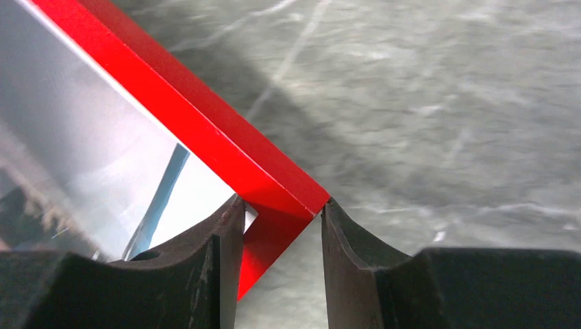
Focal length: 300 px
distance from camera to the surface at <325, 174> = 21.3 centimeters
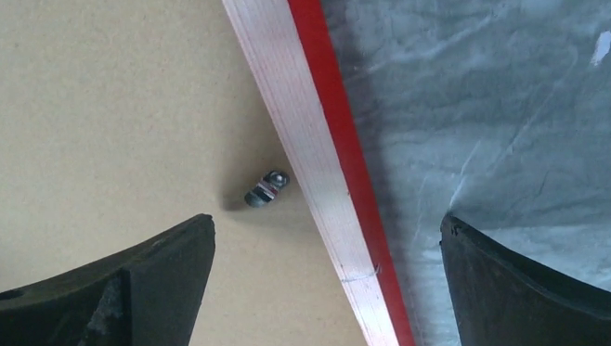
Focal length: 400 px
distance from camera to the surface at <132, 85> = 14.5 centimeters
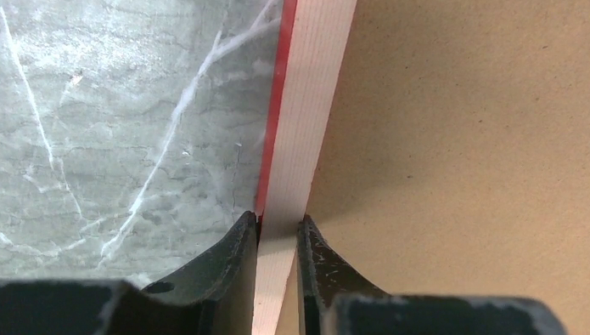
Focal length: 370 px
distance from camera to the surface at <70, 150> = 12.8 centimeters
